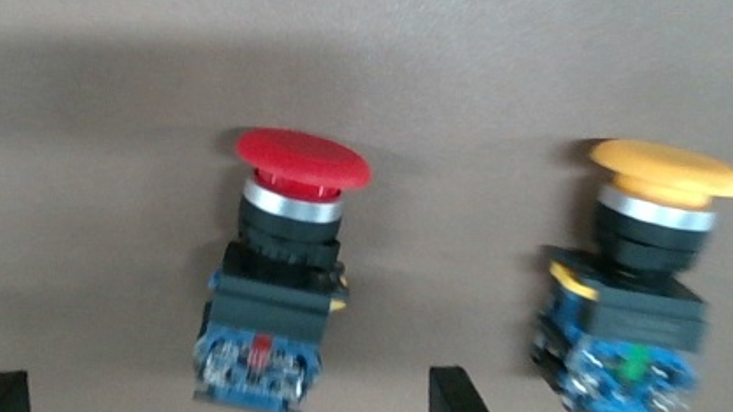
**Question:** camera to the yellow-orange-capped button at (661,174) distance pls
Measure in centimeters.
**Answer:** 18.0 cm

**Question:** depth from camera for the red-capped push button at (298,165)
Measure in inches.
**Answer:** 7.0 in

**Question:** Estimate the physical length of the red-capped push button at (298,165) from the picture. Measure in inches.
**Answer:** 1.4 in

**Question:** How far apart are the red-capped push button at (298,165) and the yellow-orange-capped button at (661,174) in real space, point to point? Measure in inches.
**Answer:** 3.8 in

